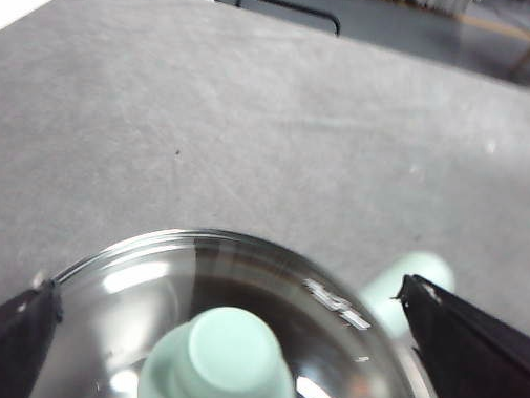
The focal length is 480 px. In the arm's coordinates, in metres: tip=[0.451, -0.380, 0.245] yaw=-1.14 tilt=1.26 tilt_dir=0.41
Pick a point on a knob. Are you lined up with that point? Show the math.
Knob: pixel (223, 371)
Where the gripper would land if lowered vertically: (231, 344)
Error right in the image ≈ -0.002 m
Error up in the image ≈ -0.008 m
Image right, in the arm's axes = (cos(yaw), sin(yaw)) = (cos(-1.14), sin(-1.14)) = (0.418, -0.909)
Image up, in the arm's axes = (-sin(yaw), cos(yaw)) = (0.909, 0.418)
Move = error right × image right + error up × image up = -0.002 × (0.418, -0.909) + (-0.008) × (0.909, 0.418) = (-0.008, -0.002) m
New position = tip + move = (0.451, -0.380) + (-0.008, -0.002) = (0.443, -0.382) m
Length of the move = √((-0.008)² + (-0.002)²) = 0.008 m
Lined up (within 0.02 m)? 0.008 < 0.02, so yes
